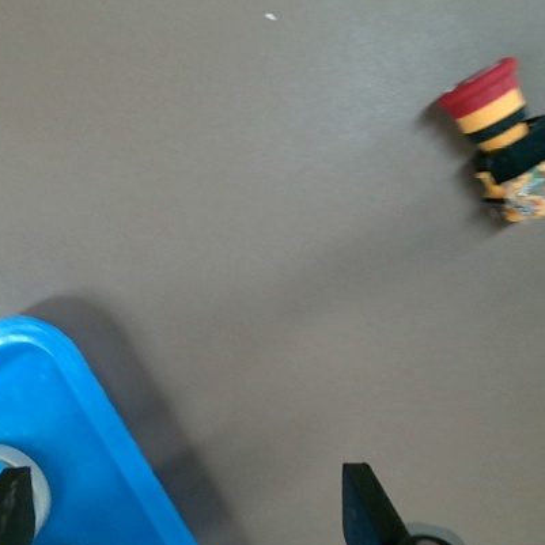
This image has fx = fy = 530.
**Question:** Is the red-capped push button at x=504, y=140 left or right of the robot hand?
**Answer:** Hmm, right.

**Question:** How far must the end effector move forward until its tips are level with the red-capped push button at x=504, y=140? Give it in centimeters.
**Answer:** Approximately 10.7 centimetres.

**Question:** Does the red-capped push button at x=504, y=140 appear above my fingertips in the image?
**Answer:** Yes.

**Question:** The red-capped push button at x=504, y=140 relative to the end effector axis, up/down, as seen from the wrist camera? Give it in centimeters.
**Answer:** 11.9 centimetres up relative to the gripper axis.

